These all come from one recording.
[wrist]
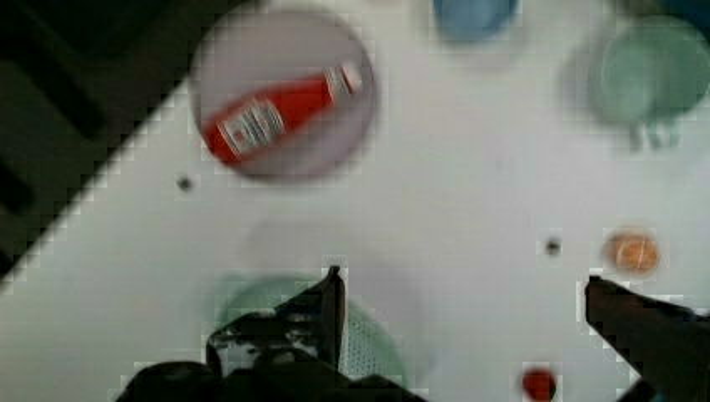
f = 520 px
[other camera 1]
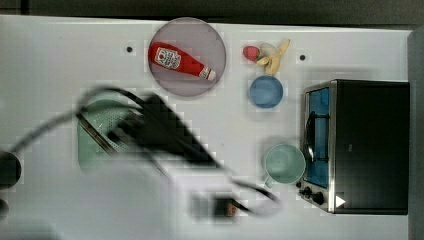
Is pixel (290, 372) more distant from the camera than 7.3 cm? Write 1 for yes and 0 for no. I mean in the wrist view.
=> 1
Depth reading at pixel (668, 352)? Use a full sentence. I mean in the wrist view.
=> In camera coordinates, pixel (668, 352) has a depth of 12.8 cm.
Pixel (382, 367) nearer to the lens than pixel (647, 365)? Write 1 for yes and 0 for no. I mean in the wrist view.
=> 0
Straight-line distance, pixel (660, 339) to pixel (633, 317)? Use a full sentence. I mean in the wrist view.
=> In the real scene, pixel (660, 339) and pixel (633, 317) are separated by 1.4 cm, point to point.
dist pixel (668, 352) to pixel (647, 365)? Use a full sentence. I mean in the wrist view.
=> The direct distance between pixel (668, 352) and pixel (647, 365) works out to 1.1 cm.
